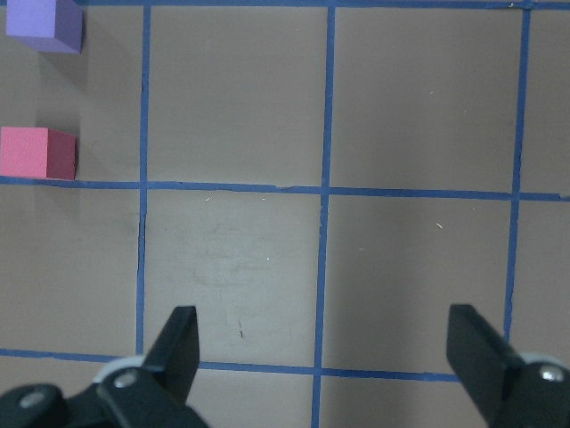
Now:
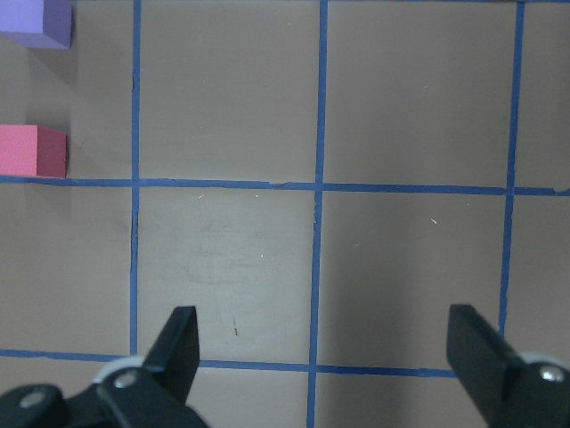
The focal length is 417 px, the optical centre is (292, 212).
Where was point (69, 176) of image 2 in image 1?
[77, 178]
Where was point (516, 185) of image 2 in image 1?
[521, 190]
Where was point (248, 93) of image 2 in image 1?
[255, 97]
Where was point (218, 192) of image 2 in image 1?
[225, 195]
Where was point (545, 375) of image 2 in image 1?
on the gripper
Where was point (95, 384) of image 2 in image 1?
on the gripper
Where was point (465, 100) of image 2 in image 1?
[471, 105]
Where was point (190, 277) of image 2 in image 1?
[196, 279]
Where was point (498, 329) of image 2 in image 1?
[502, 333]
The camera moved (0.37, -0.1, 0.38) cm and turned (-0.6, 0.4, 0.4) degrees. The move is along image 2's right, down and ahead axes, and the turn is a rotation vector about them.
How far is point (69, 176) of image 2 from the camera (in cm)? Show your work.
In image 1: (77, 178)
Lens distortion: small
With the camera's turn undone = (77, 178) rotated by (0.6, -0.4, -0.4) degrees = (73, 175)
Shift in x = 73 - 69 = 4 px, too small to triangulate
Depth by eye ~ 54.7 cm
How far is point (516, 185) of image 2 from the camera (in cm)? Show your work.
In image 1: (521, 190)
Lens distortion: small
With the camera's turn undone = (521, 190) rotated by (0.6, -0.4, -0.4) degrees = (517, 184)
Shift in x = 517 - 516 = 1 px, too small to triangulate
Depth by eye ~ 52.2 cm
